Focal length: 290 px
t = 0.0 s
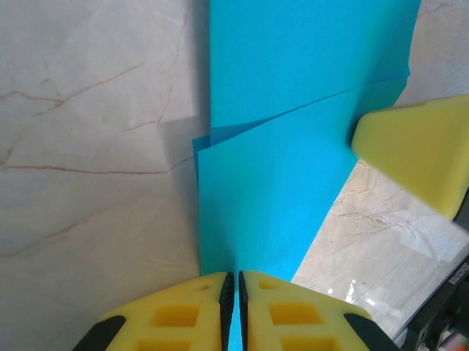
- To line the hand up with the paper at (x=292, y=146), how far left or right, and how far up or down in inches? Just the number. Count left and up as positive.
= -0.7, 1.6
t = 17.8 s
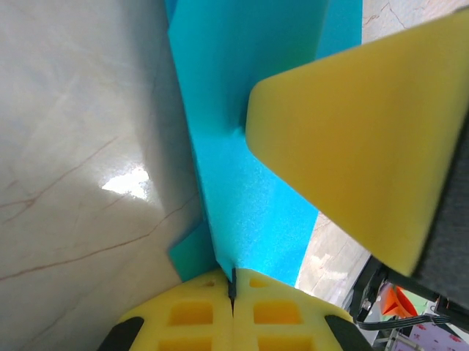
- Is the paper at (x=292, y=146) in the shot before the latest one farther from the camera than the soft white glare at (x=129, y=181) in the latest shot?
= yes
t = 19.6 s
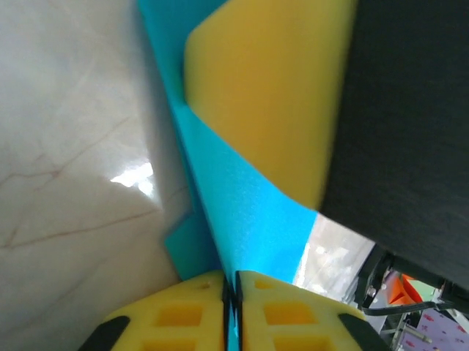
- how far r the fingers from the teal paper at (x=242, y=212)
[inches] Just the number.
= 0.9
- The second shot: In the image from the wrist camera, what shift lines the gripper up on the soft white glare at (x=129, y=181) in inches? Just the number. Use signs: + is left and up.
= 0.8, 1.8
